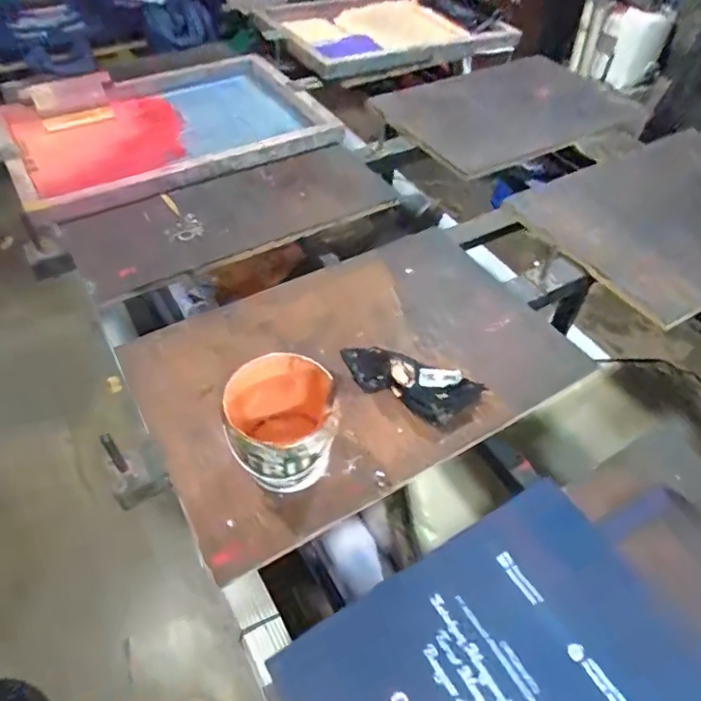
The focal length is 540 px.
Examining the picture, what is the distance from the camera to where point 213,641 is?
131.6 centimetres

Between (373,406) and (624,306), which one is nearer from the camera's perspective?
(373,406)

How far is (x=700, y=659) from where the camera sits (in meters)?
0.53

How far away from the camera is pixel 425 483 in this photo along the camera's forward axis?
4.058ft

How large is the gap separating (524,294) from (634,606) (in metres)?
0.52

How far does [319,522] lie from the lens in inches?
24.61

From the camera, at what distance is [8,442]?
69.45 inches

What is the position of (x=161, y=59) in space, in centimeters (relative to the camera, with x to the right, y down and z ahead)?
(-53.4, -82.3, 152.8)

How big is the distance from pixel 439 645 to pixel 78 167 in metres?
1.17

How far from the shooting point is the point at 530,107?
5.413 feet

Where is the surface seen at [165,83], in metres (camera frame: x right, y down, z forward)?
(-0.477, -0.689, 1.393)

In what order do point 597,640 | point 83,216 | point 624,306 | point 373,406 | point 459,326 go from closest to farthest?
point 597,640
point 373,406
point 459,326
point 83,216
point 624,306

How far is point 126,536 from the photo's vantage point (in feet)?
4.45

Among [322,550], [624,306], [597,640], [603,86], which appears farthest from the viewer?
[624,306]

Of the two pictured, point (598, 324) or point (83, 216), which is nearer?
point (83, 216)

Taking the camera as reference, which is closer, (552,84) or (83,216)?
(83,216)

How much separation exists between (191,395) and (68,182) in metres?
0.73

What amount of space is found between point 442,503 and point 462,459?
0.11 metres

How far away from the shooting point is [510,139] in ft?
5.54

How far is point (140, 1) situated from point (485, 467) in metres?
1.66

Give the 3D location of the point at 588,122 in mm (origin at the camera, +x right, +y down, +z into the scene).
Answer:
(721, -692, 1637)

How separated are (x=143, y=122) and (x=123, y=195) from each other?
0.28 metres

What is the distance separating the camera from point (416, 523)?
4.078 ft
